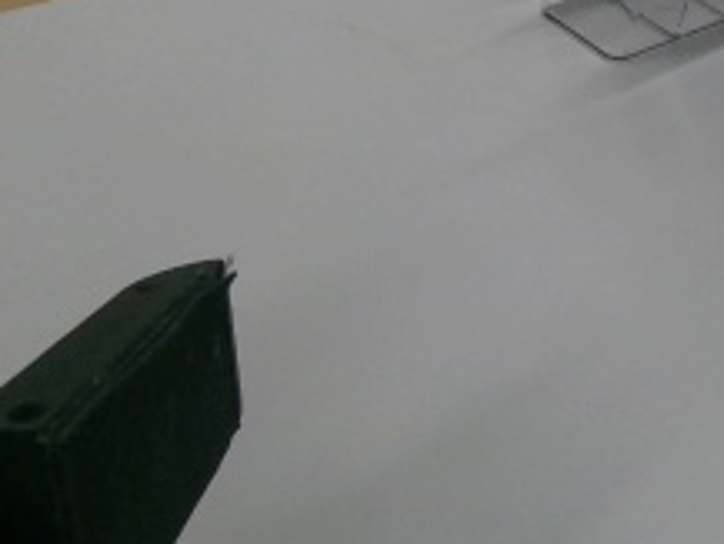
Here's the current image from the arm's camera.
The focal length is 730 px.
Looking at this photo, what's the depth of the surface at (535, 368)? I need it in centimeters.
~22.1 cm
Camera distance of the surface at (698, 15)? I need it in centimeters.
~33.6 cm
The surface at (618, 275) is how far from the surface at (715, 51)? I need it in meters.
~0.168 m
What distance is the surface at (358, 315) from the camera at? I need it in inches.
~9.4 in
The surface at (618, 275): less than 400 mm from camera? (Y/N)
Y
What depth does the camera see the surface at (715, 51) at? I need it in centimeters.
~33.6 cm
